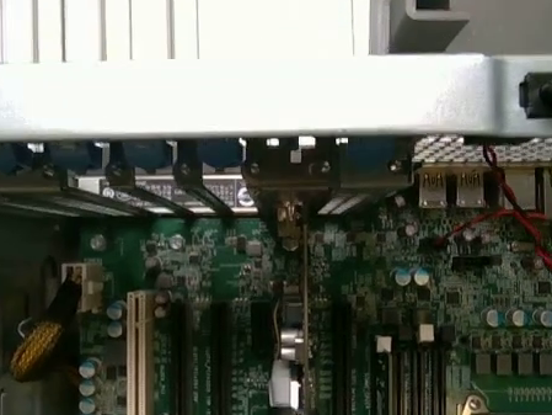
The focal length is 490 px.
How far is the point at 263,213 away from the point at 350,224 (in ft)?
0.16

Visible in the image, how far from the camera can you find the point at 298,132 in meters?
0.10

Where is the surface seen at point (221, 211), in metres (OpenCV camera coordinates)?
(-0.026, 0.002, 0.232)

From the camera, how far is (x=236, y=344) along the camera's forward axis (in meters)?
0.25

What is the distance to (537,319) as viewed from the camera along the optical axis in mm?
240

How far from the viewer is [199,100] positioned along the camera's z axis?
0.10 m

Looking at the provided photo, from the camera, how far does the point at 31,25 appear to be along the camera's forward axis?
0.930 feet

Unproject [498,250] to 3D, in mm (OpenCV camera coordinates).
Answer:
(114, 22, 250)

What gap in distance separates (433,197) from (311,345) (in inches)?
3.73

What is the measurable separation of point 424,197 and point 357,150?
0.11 m

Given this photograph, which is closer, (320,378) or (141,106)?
(141,106)

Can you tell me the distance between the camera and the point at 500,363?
23.8cm

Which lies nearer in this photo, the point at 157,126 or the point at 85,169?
the point at 157,126

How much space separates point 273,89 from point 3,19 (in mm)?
256

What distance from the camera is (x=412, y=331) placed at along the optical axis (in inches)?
9.14

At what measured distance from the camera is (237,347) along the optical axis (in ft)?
0.81

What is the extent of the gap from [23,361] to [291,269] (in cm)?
13.0

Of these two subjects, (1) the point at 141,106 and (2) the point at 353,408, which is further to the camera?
(2) the point at 353,408

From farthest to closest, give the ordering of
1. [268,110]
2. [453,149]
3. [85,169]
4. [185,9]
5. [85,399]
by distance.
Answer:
[185,9] → [85,399] → [453,149] → [85,169] → [268,110]

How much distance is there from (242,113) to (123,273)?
17.3 cm

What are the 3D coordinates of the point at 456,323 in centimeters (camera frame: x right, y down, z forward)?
(9.2, 5.9, 24.6)

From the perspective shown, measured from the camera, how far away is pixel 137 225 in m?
0.25

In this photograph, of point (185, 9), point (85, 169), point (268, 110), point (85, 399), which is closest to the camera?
point (268, 110)
